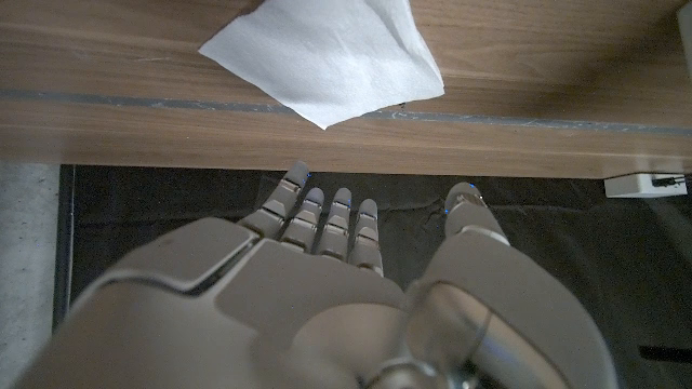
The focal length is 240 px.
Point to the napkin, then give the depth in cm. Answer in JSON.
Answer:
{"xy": [329, 54], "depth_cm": 18.8}

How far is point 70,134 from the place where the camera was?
318mm

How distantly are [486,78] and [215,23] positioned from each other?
0.748ft

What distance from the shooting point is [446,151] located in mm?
424

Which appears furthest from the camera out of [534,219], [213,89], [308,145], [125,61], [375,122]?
[534,219]

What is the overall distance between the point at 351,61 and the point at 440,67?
0.259ft

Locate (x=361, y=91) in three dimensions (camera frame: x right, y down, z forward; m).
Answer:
(0.011, -0.102, 0.238)

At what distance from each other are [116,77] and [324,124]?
198 millimetres

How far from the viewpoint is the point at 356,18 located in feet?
0.521

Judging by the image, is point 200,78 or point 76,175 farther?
point 76,175

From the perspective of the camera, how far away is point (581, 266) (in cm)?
57.8

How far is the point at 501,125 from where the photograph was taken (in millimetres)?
329

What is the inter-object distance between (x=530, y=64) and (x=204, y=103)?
12.35 inches

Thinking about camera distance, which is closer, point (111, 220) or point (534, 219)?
point (111, 220)

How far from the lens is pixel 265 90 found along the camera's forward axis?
0.231 meters

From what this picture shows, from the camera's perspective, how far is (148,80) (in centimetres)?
21.6

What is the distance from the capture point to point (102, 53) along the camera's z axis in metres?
0.183

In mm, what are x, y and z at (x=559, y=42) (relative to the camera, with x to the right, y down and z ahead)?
(161, -114, 185)
